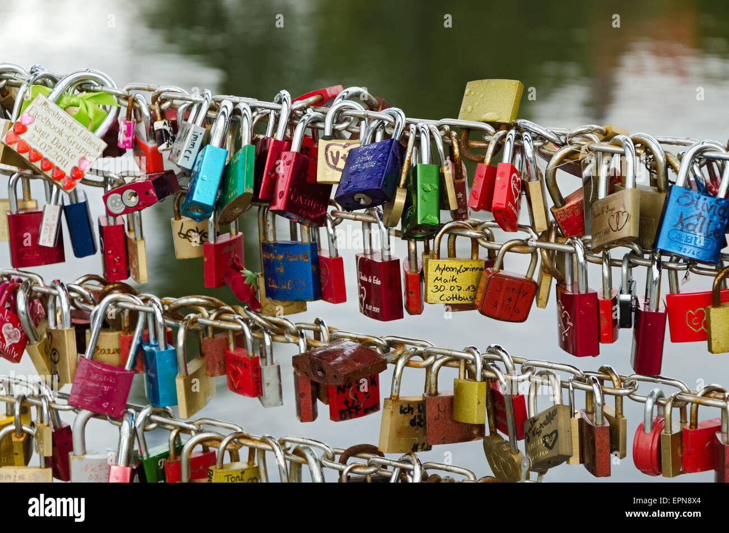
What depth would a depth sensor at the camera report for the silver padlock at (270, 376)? 0.737 metres
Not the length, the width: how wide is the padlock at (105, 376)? 0.036 metres
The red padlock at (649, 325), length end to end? 0.068 metres
